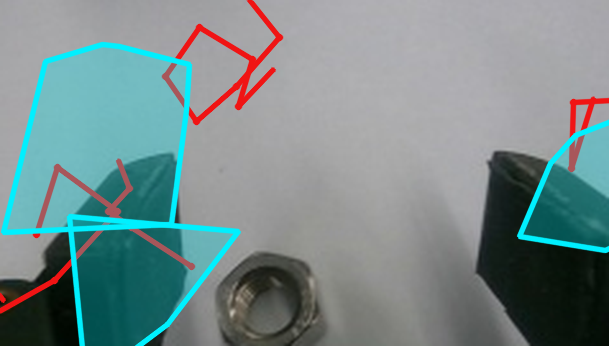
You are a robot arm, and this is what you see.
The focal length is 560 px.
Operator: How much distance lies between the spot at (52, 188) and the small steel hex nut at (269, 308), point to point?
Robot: approx 73 mm
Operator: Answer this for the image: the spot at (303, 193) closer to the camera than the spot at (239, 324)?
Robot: no
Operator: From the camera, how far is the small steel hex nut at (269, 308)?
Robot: 120 mm from the camera.
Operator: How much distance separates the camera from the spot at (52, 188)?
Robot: About 151 mm.
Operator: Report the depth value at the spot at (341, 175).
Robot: Looks like 137 mm.
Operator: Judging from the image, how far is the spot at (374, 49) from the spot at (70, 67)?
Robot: Estimated: 93 mm.
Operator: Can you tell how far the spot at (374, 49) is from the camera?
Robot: It's about 154 mm away.
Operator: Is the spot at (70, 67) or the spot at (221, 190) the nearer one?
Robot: the spot at (221, 190)
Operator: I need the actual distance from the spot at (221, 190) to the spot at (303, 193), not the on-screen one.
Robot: ~21 mm
